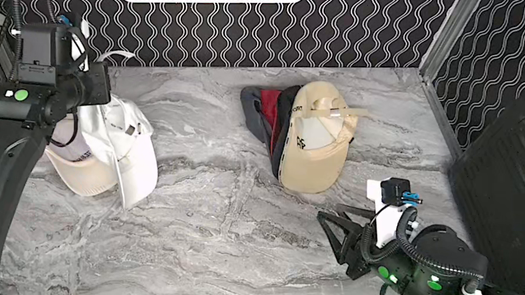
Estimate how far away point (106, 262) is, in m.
0.889
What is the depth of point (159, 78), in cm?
122.0
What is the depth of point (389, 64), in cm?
126.5
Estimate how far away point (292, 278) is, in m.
0.873
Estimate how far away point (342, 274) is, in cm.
87.6
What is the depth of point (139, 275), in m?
0.878
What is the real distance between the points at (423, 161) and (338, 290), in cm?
39.7
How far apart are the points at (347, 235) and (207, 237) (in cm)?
37.9
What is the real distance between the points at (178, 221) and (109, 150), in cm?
23.4
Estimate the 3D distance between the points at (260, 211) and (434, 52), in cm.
67.8
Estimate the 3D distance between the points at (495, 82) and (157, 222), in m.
0.818
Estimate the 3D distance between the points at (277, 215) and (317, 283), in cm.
15.7
